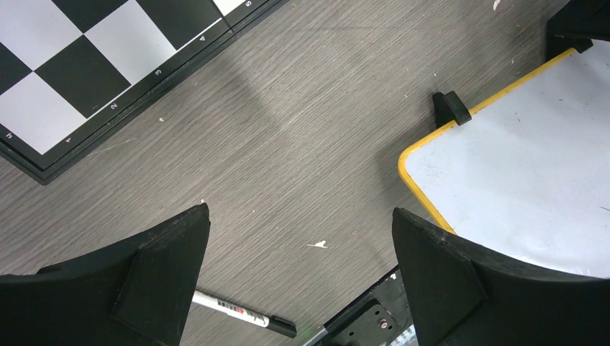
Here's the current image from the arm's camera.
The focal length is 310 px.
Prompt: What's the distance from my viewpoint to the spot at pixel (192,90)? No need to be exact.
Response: 23 centimeters

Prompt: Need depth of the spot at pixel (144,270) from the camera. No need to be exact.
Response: 9 centimeters

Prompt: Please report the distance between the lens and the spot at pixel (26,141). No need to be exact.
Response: 19 centimeters

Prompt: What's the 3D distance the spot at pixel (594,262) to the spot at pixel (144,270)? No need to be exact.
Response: 31 centimeters

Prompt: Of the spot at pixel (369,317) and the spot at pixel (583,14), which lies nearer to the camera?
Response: The spot at pixel (583,14)

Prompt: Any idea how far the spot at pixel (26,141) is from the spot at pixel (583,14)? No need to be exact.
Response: 44 centimeters

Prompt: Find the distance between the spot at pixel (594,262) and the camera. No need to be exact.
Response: 24 centimeters

